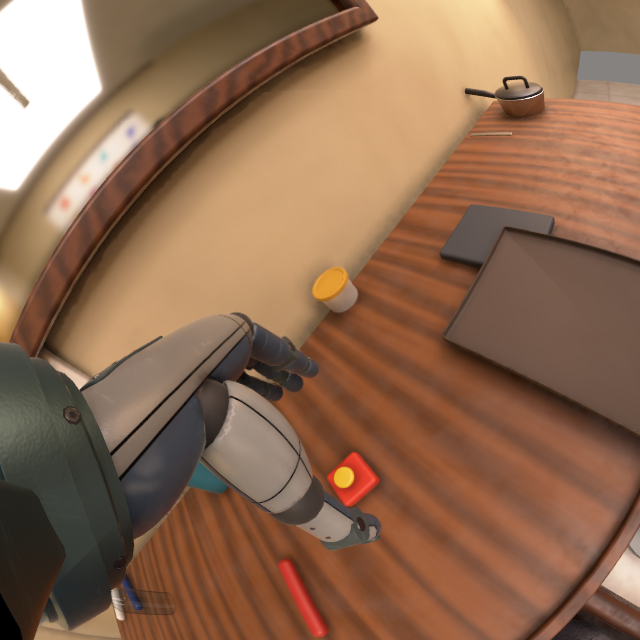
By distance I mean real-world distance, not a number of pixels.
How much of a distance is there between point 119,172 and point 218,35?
0.269 meters

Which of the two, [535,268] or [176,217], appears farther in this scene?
[176,217]

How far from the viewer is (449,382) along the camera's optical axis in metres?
0.348

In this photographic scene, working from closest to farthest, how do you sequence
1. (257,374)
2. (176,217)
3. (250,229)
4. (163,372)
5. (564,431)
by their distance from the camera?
1. (163,372)
2. (564,431)
3. (176,217)
4. (250,229)
5. (257,374)

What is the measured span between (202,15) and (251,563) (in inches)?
33.94

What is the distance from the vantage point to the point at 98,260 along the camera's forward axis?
1.140 feet

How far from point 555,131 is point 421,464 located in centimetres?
78.6

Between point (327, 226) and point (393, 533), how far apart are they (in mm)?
521

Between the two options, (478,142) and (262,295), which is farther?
(478,142)

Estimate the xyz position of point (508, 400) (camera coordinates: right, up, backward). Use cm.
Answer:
(22.1, -9.5, -28.6)

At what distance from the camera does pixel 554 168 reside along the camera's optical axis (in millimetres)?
399

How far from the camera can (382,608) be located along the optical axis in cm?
21.6

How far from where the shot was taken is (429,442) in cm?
31.9

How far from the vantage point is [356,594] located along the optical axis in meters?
0.243

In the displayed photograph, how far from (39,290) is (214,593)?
55.4 cm

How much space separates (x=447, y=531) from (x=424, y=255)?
1.431 ft

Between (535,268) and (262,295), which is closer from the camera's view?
(535,268)

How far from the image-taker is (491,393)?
0.304 m

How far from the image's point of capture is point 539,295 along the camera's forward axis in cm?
30.5

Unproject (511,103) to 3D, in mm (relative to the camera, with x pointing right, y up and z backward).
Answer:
(521, 589, -519)

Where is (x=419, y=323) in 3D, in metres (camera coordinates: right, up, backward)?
(0.151, -0.005, -0.428)

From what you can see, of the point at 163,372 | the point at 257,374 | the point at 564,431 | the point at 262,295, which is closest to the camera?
the point at 163,372

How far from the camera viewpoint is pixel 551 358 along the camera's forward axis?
0.259 metres
